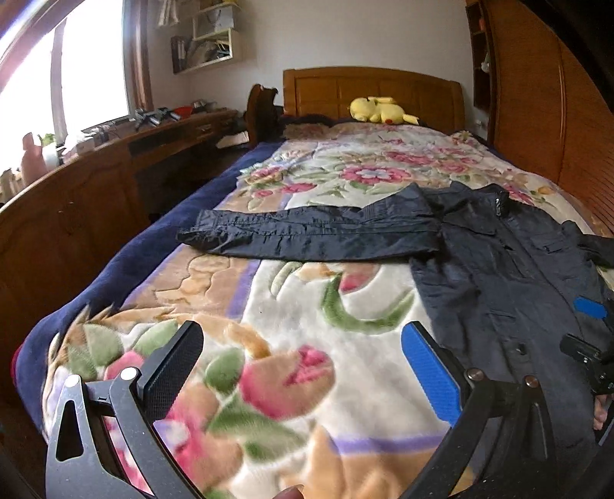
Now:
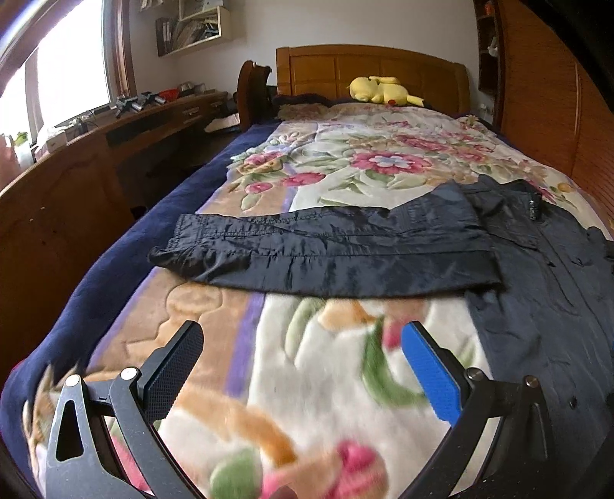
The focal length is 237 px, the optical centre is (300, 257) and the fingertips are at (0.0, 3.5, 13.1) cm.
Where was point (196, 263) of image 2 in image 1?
[213, 239]
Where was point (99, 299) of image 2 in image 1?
[134, 264]
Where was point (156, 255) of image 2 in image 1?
[183, 233]
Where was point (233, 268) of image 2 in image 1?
[239, 243]
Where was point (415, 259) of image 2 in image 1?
[370, 236]
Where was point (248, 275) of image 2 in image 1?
[249, 248]
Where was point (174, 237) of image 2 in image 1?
[196, 225]
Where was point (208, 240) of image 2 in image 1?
[222, 226]
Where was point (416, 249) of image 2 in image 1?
[373, 230]
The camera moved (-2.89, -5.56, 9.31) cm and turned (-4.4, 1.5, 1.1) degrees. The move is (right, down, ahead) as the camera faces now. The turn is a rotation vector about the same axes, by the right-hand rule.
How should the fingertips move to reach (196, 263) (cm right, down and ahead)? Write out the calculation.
Same point in image 1: (213, 239)
Lens distortion: small
Without the rotation = (213, 239) rotated by (4.4, -1.5, -1.1) degrees = (205, 222)
Parallax in y = 222 - 263 = -41 px
Pixels from centre = 222 - 257 = -35 px
Depth = (focal length · move down - pixels from centre · move ahead) / parallax = (237 · (-5.56) - (-35) · 9.31) / (-41) = (-1317.72 - (-325.85)) / (-41) = -991.87 / (-41) = 24.2 cm
Right of the camera ≈ -11.4 cm
Down from the camera ≈ 0.6 cm
From the fingertips = (right, down, depth) - fingertips = (-11.4, 0.6, 24.2) - (0.0, 3.5, 13.1) = (-11.4, -2.9, 11.1) cm
Between the fingers? no
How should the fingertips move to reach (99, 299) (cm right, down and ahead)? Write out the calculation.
Same point in image 1: (134, 264)
Lens distortion: too large to triangulate
Estimated depth ≈ 20.1 cm
Right of the camera ≈ -23.8 cm
Down from the camera ≈ 5.0 cm
From the fingertips = (right, down, depth) - fingertips = (-23.8, 5.0, 20.1) - (0.0, 3.5, 13.1) = (-23.8, 1.5, 7.0) cm
Between the fingers? no
